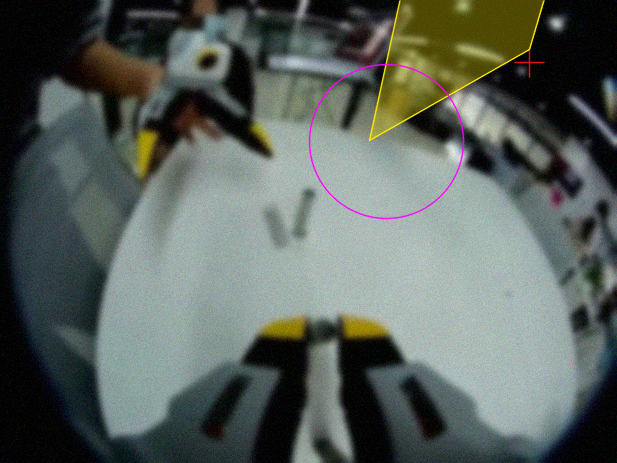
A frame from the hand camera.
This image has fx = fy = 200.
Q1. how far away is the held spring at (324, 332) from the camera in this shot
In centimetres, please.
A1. about 11.6 centimeters

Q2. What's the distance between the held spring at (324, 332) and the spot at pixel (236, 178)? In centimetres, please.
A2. about 23.5 centimeters

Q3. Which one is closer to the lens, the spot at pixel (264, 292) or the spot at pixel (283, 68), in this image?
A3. the spot at pixel (264, 292)

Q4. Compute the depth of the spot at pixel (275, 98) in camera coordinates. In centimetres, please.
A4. about 281.7 centimeters

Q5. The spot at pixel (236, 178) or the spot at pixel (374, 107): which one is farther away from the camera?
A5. the spot at pixel (374, 107)

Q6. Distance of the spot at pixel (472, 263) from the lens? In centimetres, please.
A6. about 26.4 centimeters

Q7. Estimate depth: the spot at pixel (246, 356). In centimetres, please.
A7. about 6.5 centimeters

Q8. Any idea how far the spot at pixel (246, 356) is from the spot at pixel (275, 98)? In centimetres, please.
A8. about 357.4 centimeters

